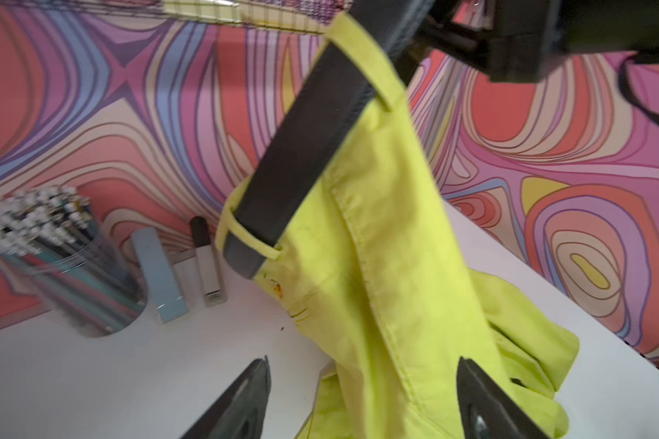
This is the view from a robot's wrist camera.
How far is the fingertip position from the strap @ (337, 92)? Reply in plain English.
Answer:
Distance from the fingertips to the strap @ (337, 92): 118 millimeters.
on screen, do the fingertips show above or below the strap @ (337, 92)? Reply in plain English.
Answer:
The fingertips appear below the strap @ (337, 92) in the picture.
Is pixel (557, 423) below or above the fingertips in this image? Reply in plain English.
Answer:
Pixel (557, 423) appears below the fingertips in the image.
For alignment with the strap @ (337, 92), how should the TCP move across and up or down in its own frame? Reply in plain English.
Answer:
Move 11 millimeters to the left and 86 millimeters up.
